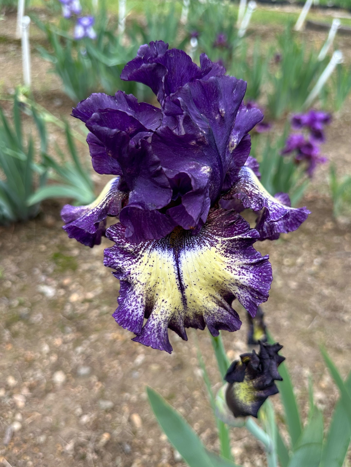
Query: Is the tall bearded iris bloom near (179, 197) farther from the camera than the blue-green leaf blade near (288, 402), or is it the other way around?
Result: The blue-green leaf blade is further.
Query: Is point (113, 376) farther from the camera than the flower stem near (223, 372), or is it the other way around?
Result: Point (113, 376) is further.
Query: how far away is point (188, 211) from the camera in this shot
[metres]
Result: That's 0.244 m.
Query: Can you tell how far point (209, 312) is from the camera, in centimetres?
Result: Approximately 25.8 cm.
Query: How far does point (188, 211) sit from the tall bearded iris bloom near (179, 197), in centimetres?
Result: Looks like 2.1 cm.
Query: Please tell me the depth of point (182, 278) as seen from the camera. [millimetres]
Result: It's 254 mm away.
